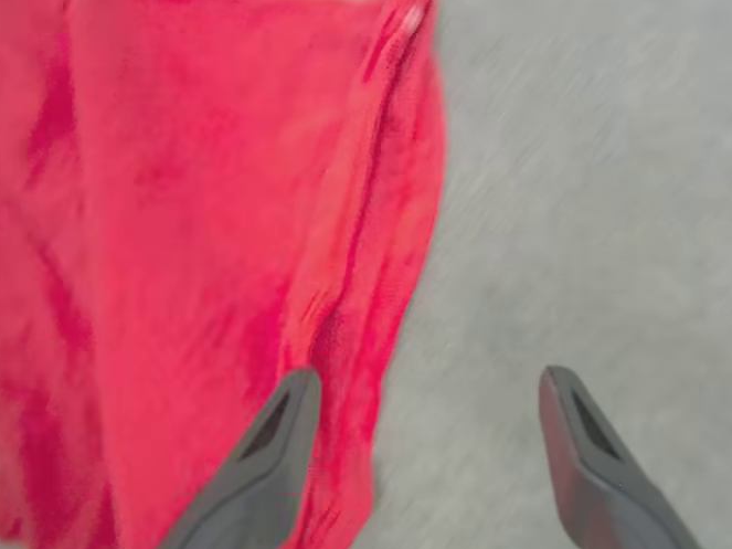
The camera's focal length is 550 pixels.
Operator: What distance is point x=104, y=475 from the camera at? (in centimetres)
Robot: roughly 23.5 cm
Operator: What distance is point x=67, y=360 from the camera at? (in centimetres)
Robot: roughly 24.3 cm
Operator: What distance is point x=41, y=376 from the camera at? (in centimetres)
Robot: roughly 24.4 cm
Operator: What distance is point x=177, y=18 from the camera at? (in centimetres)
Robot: roughly 27.0 cm
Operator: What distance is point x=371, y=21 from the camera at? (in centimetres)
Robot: roughly 26.4 cm
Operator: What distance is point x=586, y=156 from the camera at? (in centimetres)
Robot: roughly 25.0 cm
